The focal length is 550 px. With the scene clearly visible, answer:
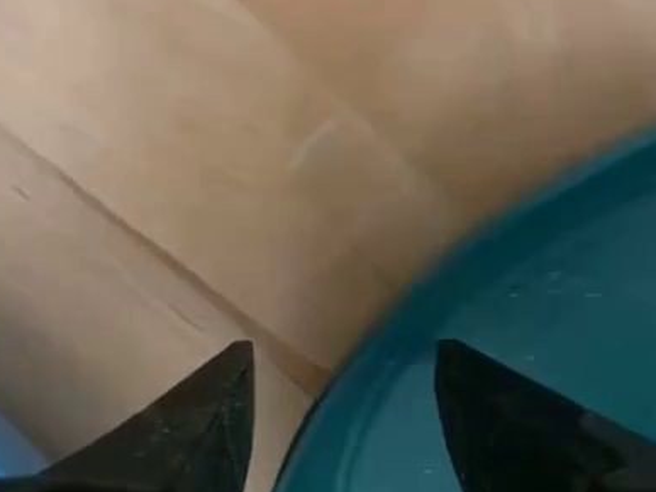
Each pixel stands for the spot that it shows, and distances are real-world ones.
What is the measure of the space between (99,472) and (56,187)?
66mm

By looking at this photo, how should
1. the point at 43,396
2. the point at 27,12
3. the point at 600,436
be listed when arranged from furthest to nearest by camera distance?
the point at 43,396 > the point at 27,12 > the point at 600,436

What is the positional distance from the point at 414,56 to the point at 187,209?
5.1 cm

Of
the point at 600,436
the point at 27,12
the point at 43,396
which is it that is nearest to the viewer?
the point at 600,436

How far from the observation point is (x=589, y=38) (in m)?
0.10

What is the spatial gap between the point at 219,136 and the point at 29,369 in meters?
0.07

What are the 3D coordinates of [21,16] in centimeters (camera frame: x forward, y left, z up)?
(9.4, 5.3, 4.0)

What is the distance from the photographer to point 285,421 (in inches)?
4.94

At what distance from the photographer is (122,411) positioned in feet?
0.40

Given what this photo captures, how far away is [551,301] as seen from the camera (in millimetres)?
108

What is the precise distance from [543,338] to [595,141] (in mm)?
39

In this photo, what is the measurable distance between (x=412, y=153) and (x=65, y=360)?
86mm

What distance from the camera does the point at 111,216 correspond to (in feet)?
0.35

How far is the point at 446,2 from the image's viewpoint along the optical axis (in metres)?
0.10

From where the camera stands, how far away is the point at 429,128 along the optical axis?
10.4 centimetres

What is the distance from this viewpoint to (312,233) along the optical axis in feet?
0.36

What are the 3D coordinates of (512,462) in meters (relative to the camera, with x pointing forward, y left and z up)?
(0.075, -0.025, -0.030)

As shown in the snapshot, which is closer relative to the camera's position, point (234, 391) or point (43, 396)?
point (234, 391)

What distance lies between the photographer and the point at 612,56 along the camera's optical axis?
10.1cm

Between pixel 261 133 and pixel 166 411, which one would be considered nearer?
pixel 166 411

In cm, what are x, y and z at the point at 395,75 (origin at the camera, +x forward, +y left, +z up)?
(10.1, -1.2, 3.0)

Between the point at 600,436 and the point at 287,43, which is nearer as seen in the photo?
the point at 600,436
